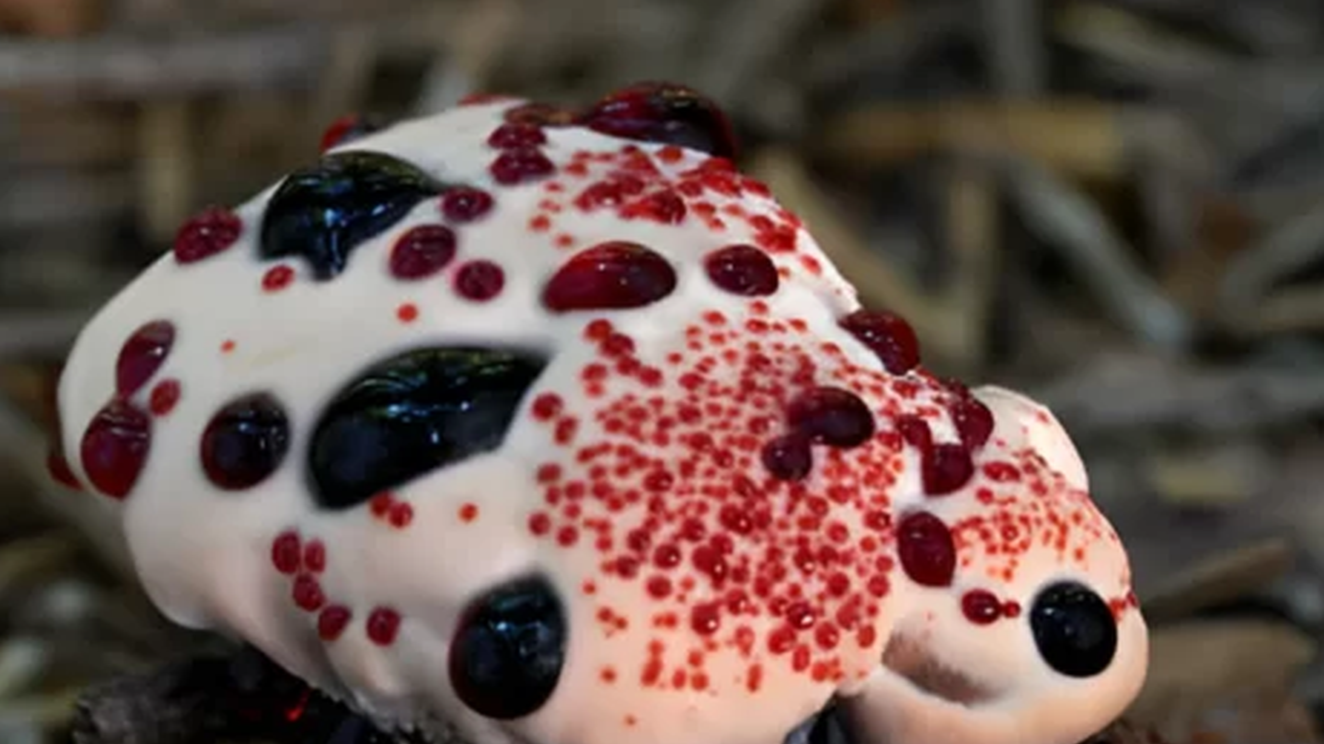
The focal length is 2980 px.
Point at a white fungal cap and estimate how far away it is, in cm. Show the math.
Pixel: (595, 466)
Edge pixels: (104, 311), (1138, 630)
Apparent span = sqrt((1138 - 104)^2 + (630 - 311)^2) = 1082 px
Real span ≈ 3.9 cm
Depth = focal length * real span / apparent span = 2980 * 3.9 / 1082 = 10.7 cm
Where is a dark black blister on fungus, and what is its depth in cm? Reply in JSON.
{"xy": [415, 420], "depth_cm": 10.7}
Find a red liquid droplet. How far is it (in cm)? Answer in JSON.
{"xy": [610, 280], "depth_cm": 11.0}
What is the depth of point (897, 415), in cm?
11.0
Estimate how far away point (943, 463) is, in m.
0.109
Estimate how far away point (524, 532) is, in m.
0.106
